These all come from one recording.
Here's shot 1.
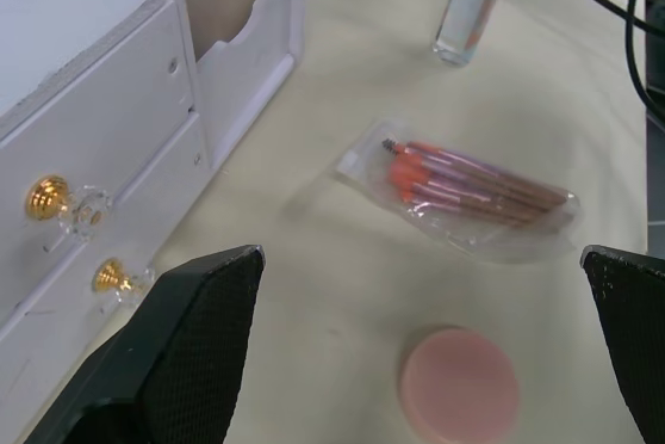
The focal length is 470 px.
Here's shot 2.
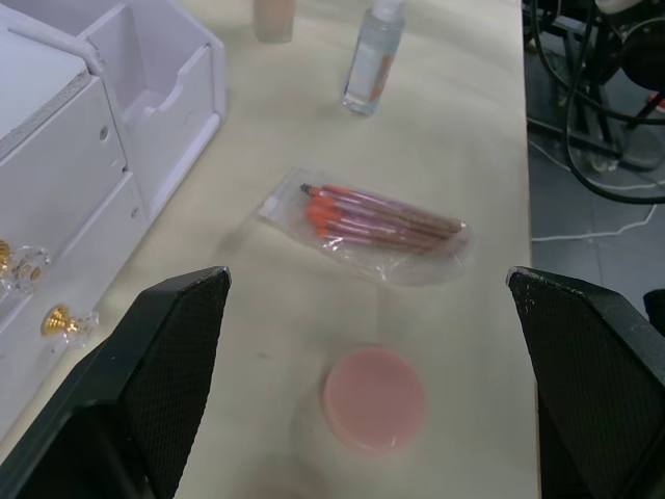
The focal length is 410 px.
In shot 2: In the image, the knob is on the left.
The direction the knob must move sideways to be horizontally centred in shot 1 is right.
